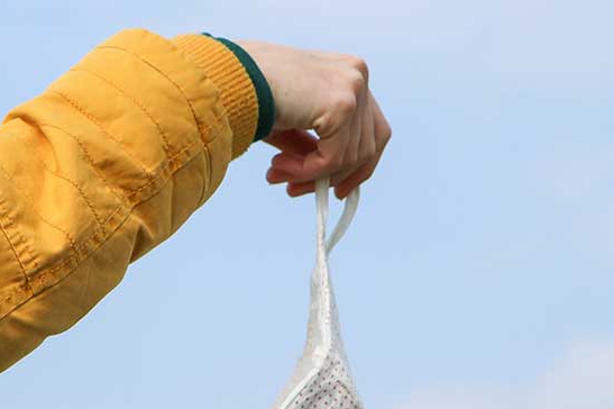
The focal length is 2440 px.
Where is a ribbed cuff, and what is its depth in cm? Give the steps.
Position in the image: (227, 84)
Endpoints: (198, 35), (255, 137)
Apparent size = sqrt((255 - 198)**2 + (137 - 35)**2) = 117 px
Actual size ~ 8.0 cm
Distance = focal length * actual size / apparent size = 2440 * 8.0 / 117 = 166.8 cm
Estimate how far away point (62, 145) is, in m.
1.561
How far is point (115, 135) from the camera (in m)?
1.585
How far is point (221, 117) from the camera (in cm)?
165.1
